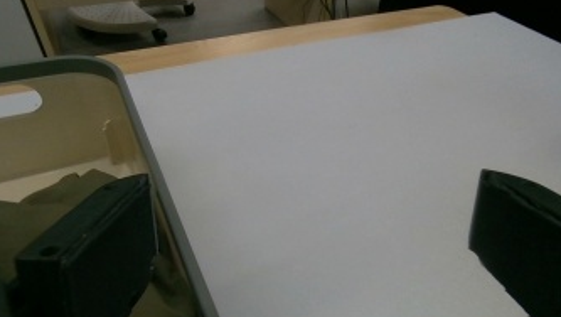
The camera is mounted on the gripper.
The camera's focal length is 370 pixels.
Prompt: Farther one, the spot at 135,132 or the spot at 106,209?
Response: The spot at 135,132

Prompt: In this image, which is closer: the spot at 37,71 or the spot at 529,110?
Response: The spot at 37,71

Prompt: Is the spot at 265,263 less than 100 millimetres out from the lens? Reply YES or NO.
Response: NO

